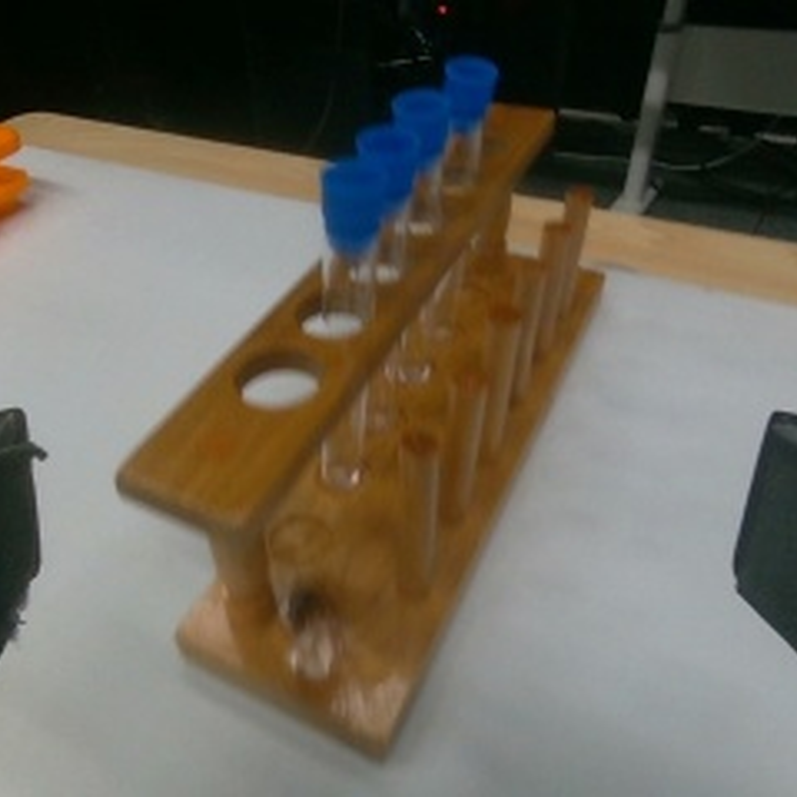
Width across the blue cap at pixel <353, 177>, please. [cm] around 1.4cm
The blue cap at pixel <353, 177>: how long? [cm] around 2.1cm
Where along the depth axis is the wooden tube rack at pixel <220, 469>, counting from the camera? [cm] around 15.9cm
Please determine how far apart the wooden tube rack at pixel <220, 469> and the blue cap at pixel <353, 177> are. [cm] around 7.7cm
